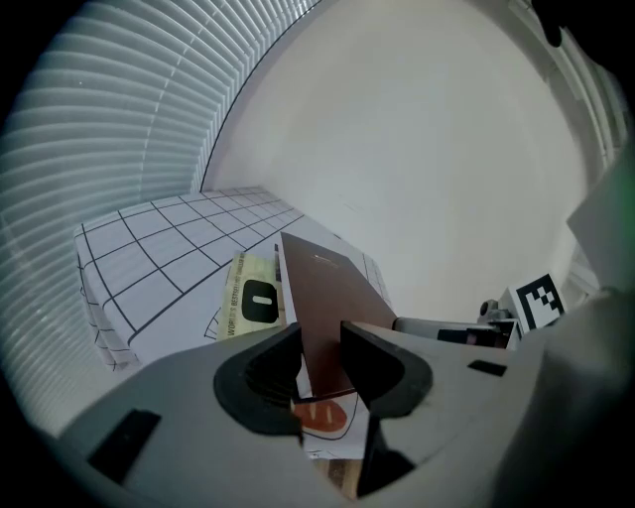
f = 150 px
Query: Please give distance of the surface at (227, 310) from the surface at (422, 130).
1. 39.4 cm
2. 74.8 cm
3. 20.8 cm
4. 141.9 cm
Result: 2. 74.8 cm
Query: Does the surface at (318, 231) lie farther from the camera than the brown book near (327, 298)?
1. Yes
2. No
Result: 1. Yes
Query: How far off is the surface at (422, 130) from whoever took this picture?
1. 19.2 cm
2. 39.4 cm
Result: 2. 39.4 cm
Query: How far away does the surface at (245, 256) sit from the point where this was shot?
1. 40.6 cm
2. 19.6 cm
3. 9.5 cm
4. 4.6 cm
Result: 2. 19.6 cm
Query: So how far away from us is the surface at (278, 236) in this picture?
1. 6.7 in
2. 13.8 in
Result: 2. 13.8 in
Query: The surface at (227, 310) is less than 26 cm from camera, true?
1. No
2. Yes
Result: 2. Yes
